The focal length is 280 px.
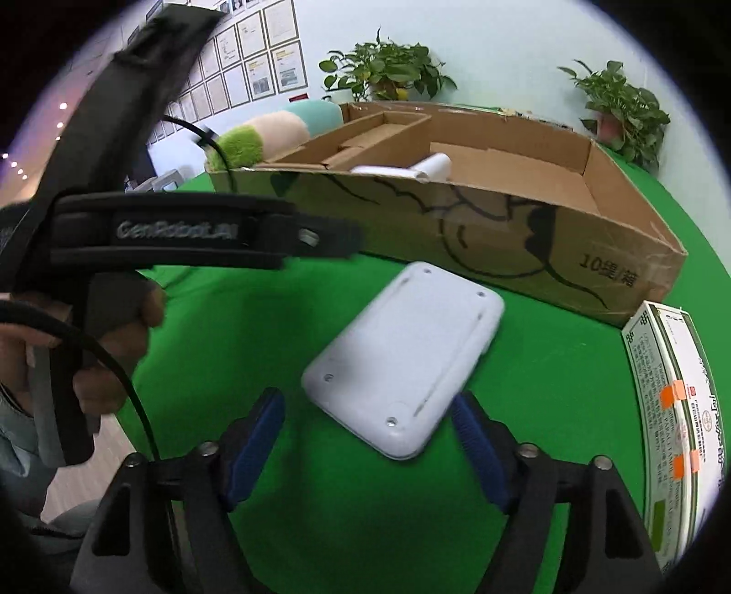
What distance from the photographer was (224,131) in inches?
62.10

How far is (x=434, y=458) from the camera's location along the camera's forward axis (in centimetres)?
11.6

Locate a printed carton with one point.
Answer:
(672,411)

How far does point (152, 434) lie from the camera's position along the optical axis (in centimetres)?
13.1

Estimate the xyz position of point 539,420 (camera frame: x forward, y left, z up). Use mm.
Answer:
(121, -91, -55)

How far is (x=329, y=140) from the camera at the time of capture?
0.895 feet

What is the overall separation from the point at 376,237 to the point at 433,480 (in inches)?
6.25

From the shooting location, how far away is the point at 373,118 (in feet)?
1.078

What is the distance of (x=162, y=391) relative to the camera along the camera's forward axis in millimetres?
154

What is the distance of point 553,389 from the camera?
130mm

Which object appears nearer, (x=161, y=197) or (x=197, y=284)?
(x=161, y=197)

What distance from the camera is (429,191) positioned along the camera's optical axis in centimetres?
15.1

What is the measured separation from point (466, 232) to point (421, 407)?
0.109 m

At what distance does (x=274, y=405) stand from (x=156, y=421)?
0.117m

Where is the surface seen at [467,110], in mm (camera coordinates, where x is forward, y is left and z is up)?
(349, -165, 339)

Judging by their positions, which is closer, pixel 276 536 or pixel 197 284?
pixel 276 536

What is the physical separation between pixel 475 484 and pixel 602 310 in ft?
0.480

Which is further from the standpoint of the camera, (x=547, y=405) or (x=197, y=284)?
(x=197, y=284)
